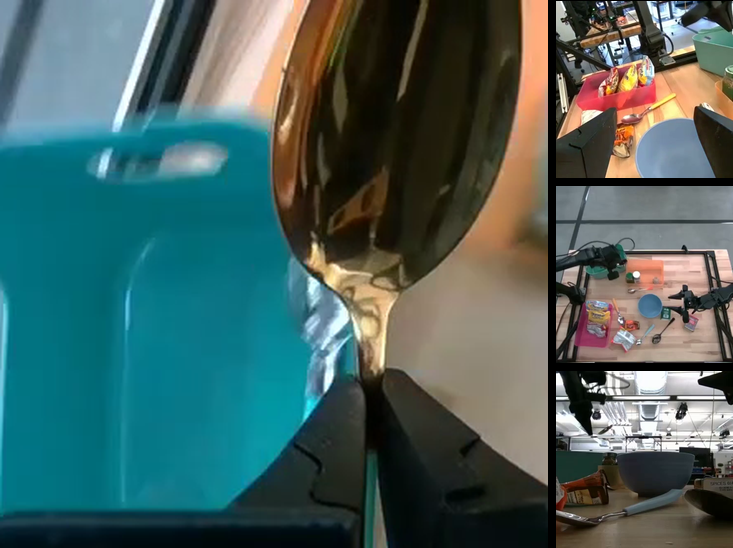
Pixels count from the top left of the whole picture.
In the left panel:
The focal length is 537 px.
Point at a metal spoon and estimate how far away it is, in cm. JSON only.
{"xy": [398, 141], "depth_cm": 9.4}
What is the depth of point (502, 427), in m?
0.261
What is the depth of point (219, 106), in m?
0.309
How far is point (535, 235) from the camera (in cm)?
25.9
